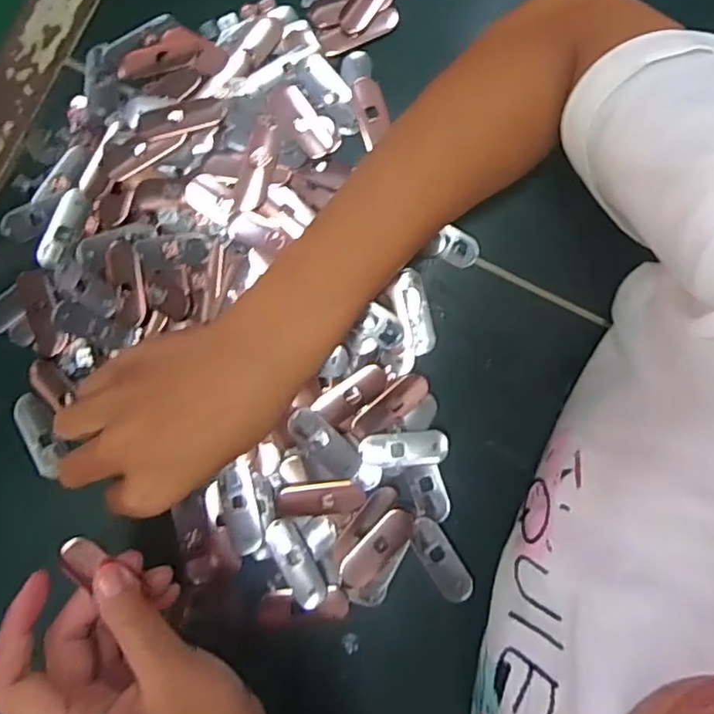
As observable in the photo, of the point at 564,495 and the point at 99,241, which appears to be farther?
the point at 99,241

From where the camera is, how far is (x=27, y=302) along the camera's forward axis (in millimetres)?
376

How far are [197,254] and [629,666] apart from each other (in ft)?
0.911

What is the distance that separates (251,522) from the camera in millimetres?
378

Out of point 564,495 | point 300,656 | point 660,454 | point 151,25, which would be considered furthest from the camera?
point 300,656

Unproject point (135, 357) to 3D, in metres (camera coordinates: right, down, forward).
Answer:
(-0.107, -0.004, 0.315)

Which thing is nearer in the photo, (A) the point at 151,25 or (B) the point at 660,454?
(B) the point at 660,454

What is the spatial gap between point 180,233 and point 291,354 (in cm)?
11.1

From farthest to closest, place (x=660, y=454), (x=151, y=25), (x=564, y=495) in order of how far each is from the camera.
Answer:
(x=151, y=25), (x=564, y=495), (x=660, y=454)

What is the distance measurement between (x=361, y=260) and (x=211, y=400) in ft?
0.312

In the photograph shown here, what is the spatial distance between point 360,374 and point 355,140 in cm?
13.9

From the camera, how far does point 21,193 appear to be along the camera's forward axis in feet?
1.236

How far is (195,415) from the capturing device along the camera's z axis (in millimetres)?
300

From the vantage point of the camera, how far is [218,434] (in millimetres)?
303

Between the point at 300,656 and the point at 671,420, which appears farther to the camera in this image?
the point at 300,656

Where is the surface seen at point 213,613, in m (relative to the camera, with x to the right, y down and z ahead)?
(-0.079, 0.137, 0.395)

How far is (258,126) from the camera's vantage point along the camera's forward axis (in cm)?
34.9

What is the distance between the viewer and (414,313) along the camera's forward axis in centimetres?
35.9

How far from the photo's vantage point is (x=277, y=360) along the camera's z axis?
0.305 meters

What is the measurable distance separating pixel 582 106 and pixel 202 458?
0.776ft

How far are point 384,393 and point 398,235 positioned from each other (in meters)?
0.105

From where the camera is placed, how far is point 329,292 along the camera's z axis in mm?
302

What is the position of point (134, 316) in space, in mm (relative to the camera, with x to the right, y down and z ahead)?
(-126, -28, 364)
